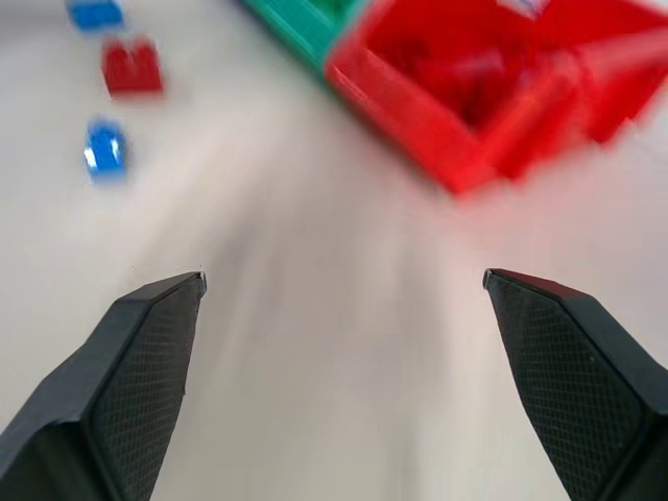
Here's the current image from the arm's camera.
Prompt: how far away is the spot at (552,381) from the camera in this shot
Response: 7.4 centimeters.

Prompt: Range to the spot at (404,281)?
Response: 18.8 centimeters.

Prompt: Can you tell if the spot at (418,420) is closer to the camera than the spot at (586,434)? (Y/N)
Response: N.

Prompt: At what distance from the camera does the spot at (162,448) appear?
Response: 7.5 centimeters.

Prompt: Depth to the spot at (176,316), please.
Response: 8.4 centimeters.

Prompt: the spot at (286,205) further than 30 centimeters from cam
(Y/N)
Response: N.

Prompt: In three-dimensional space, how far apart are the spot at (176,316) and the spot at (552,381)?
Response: 7.3 centimeters.

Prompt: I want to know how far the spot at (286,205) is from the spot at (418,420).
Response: 11.6 centimeters.

